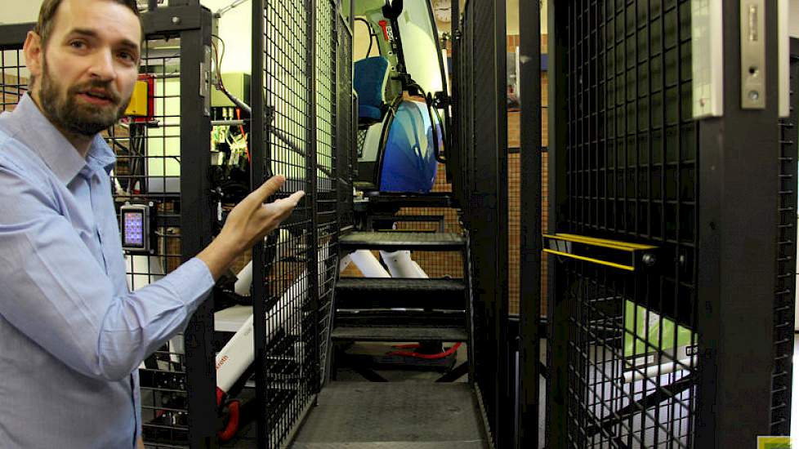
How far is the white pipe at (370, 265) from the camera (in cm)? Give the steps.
Edge pixels: (349, 255), (390, 276)
Physical span ≈ 35.0 cm
Span in pixels = sqrt((390 - 349)^2 + (276 - 255)^2) = 46 px
Focal length ≈ 510 px
Depth = focal length * physical span / span in pixels = 510 * 35.0 / 46 = 388.0 cm
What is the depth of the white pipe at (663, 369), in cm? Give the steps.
Edge pixels: (623, 378), (695, 361)
Physical span ≈ 12.0 cm
Span in pixels = sqrt((695 - 623)^2 + (378 - 361)^2) = 74 px
Depth = focal length * physical span / span in pixels = 510 * 12.0 / 74 = 82.7 cm
